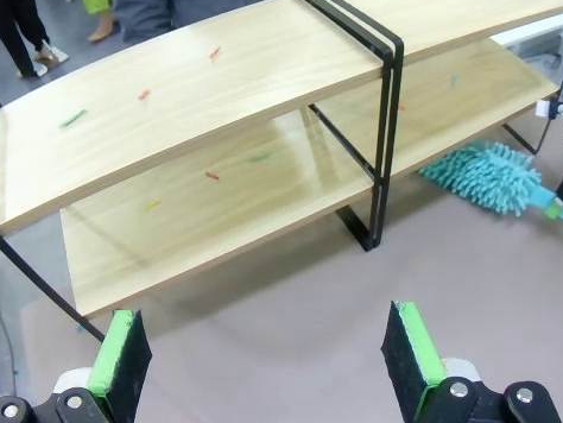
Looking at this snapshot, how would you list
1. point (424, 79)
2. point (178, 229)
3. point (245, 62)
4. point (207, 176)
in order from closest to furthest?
point (245, 62)
point (178, 229)
point (207, 176)
point (424, 79)

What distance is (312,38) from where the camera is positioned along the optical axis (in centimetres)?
43.0

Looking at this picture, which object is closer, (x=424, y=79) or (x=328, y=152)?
(x=328, y=152)

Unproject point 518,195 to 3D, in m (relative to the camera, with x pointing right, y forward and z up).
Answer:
(0.373, 0.609, 0.023)

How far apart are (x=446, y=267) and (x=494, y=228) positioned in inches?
4.73

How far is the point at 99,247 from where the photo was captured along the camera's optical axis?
516 mm

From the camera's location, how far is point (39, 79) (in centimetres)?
215.2

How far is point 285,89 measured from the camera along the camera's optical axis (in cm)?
38.3

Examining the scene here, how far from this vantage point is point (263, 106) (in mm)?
374

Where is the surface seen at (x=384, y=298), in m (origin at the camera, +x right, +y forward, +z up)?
(0.151, 0.613, -0.128)

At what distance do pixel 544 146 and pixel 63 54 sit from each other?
246.0 centimetres

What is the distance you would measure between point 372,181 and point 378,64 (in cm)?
18.4

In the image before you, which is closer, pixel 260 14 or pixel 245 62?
pixel 245 62

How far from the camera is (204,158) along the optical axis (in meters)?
0.593

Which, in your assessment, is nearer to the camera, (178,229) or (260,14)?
(260,14)

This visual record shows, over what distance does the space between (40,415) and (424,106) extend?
62.8 cm

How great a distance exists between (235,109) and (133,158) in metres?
0.100

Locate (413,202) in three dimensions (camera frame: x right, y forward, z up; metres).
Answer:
(0.224, 0.706, 0.014)

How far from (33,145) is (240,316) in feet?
1.230

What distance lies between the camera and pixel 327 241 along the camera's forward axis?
67.9 cm

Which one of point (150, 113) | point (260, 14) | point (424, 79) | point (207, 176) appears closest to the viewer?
point (150, 113)

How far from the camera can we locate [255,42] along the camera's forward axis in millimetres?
436

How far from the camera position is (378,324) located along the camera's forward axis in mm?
591
